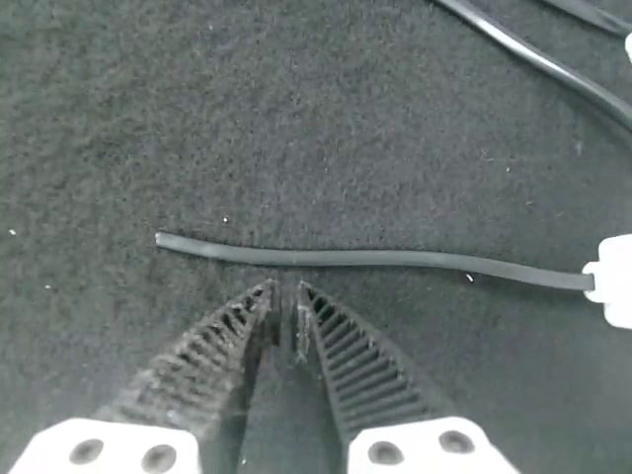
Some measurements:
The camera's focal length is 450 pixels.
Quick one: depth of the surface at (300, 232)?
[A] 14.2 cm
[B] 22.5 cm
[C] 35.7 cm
A
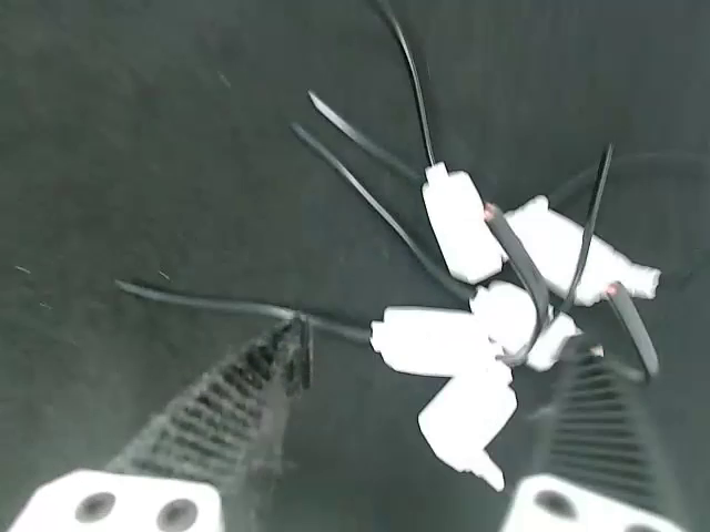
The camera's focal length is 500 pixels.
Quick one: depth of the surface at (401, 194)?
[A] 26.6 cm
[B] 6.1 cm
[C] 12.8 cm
A
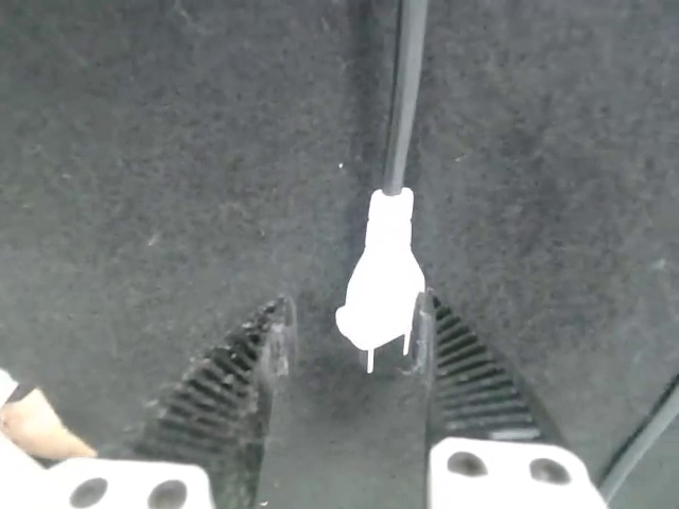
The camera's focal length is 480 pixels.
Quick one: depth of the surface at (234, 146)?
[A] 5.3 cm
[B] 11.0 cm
B
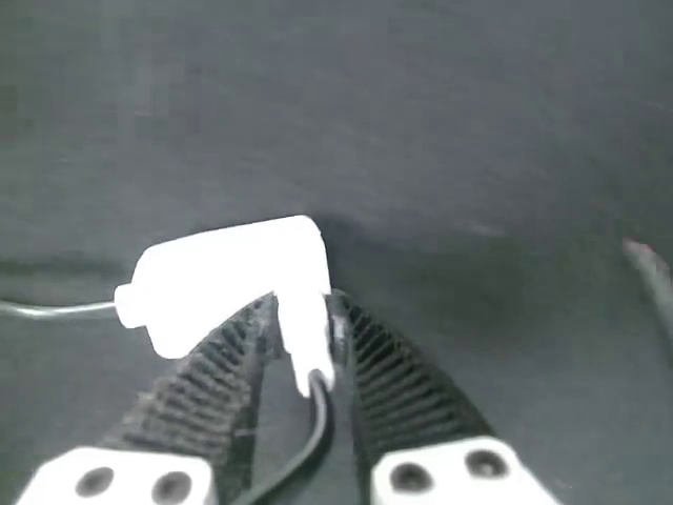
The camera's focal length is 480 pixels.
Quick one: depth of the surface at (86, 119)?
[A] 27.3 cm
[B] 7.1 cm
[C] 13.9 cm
C
